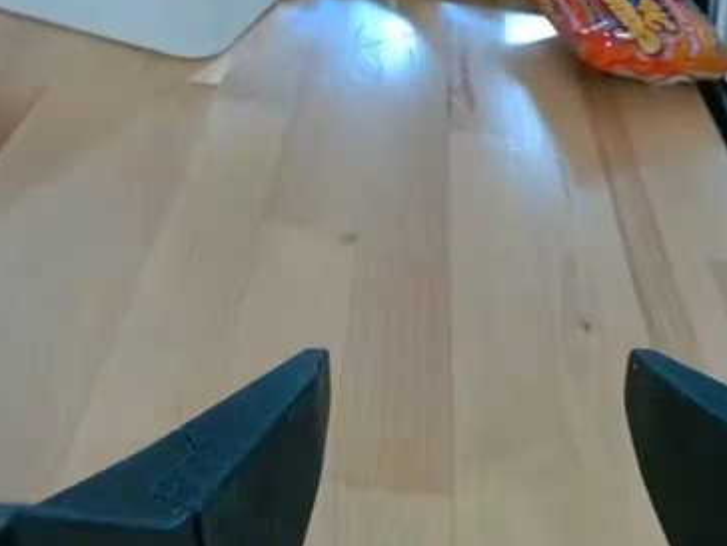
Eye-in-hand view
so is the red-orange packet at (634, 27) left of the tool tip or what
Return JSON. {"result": false}
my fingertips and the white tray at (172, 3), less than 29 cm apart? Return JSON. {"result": false}
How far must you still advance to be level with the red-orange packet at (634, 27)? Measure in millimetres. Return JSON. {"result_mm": 364}
